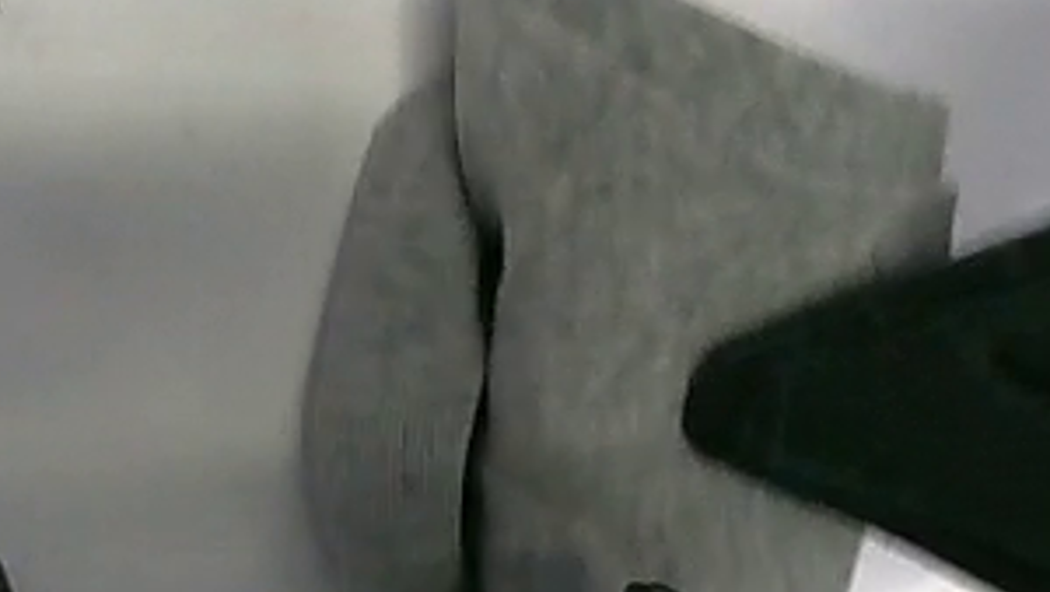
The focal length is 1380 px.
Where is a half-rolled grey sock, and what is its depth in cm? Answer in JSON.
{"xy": [397, 362], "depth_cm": 17.7}
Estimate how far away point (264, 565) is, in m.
0.18
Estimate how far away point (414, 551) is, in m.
0.18
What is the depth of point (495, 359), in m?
0.18
